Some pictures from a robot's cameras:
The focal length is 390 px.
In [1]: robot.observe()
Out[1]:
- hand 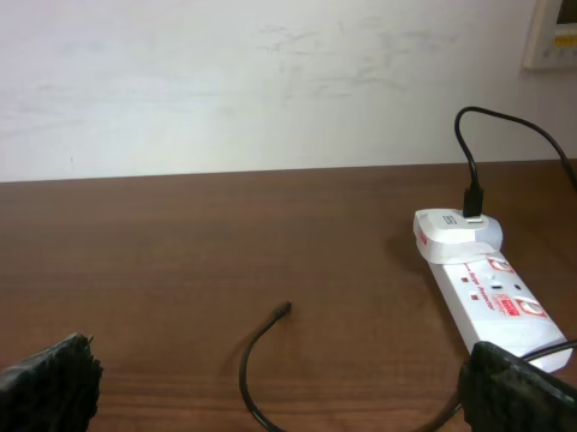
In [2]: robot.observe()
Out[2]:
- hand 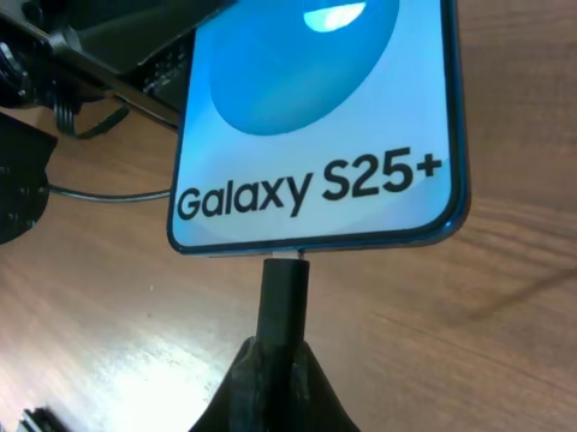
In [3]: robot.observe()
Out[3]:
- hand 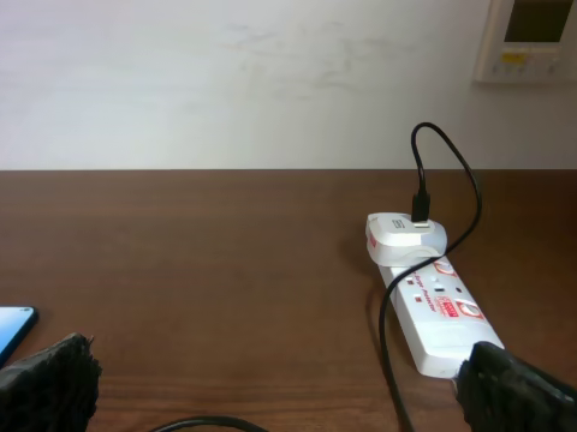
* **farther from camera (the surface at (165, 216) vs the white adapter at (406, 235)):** the surface at (165, 216)
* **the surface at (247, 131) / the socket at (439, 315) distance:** 0.396 metres
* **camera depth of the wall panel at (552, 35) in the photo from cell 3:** 0.537 metres
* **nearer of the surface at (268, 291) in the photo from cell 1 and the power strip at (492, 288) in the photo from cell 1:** the power strip at (492, 288) in the photo from cell 1
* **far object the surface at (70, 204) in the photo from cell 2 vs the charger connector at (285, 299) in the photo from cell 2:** the surface at (70, 204) in the photo from cell 2
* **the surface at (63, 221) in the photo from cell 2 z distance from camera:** 0.583 metres
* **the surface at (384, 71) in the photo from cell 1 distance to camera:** 0.553 metres
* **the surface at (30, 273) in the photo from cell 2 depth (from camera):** 0.591 metres
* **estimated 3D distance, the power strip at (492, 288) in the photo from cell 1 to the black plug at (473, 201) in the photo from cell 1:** 0.079 metres
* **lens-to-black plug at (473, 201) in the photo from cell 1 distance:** 0.353 metres
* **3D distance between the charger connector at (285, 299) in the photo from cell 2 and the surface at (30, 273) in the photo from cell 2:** 0.644 metres
